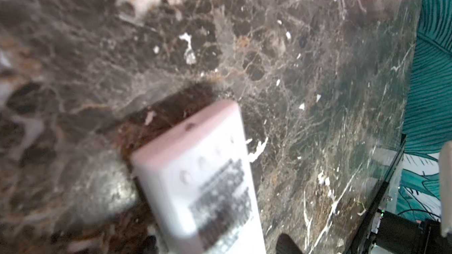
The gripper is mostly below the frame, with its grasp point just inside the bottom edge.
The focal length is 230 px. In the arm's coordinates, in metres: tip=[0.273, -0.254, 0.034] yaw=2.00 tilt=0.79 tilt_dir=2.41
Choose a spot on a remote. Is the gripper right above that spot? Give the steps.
Remote: pixel (192, 168)
Where the gripper would land: (210, 245)
Error right in the picture ≈ -0.010 m
Error up in the picture ≈ 0.034 m
Picture right, in the arm's axes = (cos(yaw), sin(yaw)) = (cos(2.00), sin(2.00)) = (-0.416, 0.909)
Picture up, in the arm's axes = (-sin(yaw), cos(yaw)) = (-0.909, -0.416)
Move = error right × picture right + error up × picture up = -0.010 × (-0.416, 0.909) + 0.034 × (-0.909, -0.416) = (-0.027, -0.023) m
New position = tip + move = (0.273, -0.254) + (-0.027, -0.023) = (0.246, -0.277) m
Distance to move = √((-0.027)² + (-0.023)²) = 0.035 m
Lined up (within 0.02 m)? 0.035 ≥ 0.02, so no
